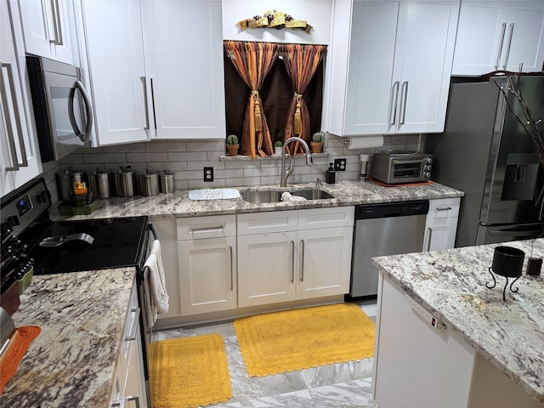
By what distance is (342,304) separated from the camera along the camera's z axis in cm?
302

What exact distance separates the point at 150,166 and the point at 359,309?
6.45 ft

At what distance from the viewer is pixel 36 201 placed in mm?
1954

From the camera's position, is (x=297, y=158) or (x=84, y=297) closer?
(x=84, y=297)

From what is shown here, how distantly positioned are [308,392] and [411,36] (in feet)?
8.37

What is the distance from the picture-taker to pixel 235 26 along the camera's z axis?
2.83 metres

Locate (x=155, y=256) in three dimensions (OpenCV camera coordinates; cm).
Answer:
(-57, 26, 185)

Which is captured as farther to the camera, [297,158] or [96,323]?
[297,158]

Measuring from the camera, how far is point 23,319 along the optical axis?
1.26 meters

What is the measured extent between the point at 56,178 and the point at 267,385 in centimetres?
190

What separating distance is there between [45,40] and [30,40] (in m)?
0.17

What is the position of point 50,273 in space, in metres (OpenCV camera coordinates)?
(-0.93, 0.29, 1.58)

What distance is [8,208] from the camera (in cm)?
163

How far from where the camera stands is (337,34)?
113 inches

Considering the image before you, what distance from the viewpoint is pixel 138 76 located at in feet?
7.82

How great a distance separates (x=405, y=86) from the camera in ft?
9.50

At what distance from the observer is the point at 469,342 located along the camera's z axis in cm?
120

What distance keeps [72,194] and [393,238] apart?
2292 mm

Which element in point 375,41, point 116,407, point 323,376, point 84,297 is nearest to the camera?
point 116,407

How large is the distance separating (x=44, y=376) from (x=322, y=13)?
2.93 m

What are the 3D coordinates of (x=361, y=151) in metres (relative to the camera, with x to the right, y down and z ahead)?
(0.79, -0.46, 3.33)

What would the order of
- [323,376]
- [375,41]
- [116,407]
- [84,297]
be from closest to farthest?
1. [116,407]
2. [84,297]
3. [323,376]
4. [375,41]

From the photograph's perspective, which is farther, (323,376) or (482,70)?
(482,70)
